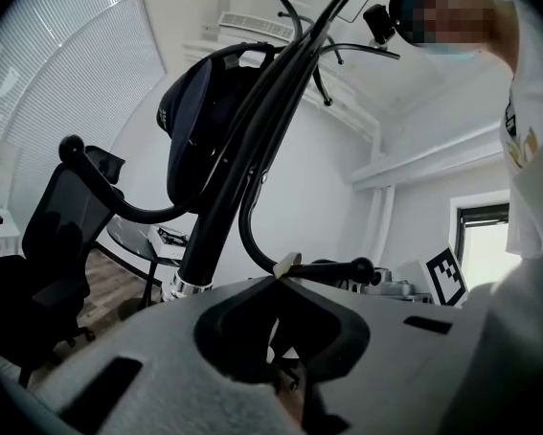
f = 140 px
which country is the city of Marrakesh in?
Marrakesh is in Morocco.

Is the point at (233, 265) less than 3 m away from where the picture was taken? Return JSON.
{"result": true}

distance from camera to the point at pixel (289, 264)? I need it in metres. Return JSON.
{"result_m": 0.12}

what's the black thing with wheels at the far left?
It's a black office chair.

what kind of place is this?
It looks like an office or lab room with white walls.

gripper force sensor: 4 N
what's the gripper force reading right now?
4 N

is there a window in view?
Yes, there is.

